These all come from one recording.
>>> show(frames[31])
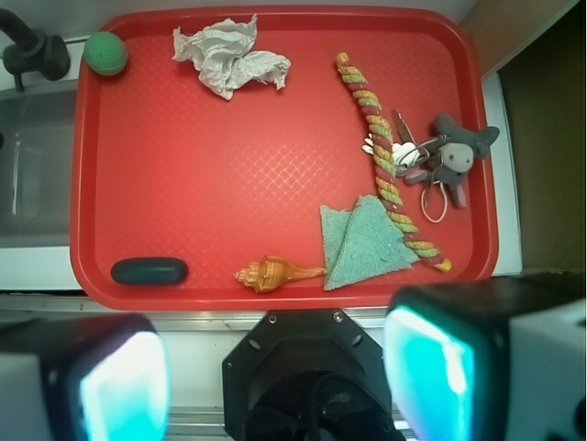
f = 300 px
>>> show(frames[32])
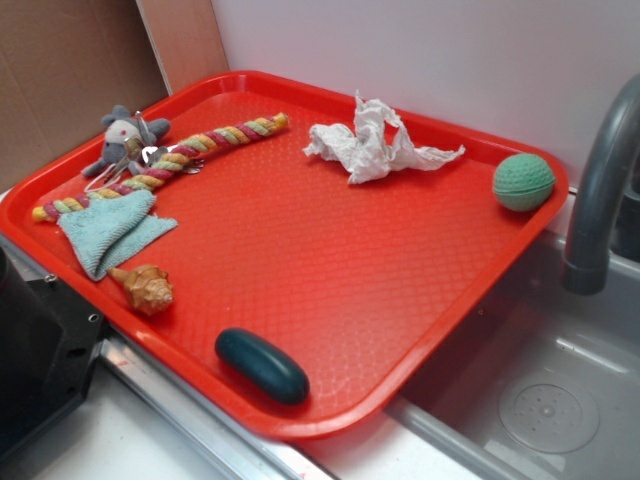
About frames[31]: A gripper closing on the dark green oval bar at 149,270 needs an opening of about 1.0 inches.
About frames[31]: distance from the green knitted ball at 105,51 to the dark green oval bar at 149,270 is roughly 8.3 inches
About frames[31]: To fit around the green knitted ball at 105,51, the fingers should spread 1.7 inches.
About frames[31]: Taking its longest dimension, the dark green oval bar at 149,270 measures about 2.6 inches.
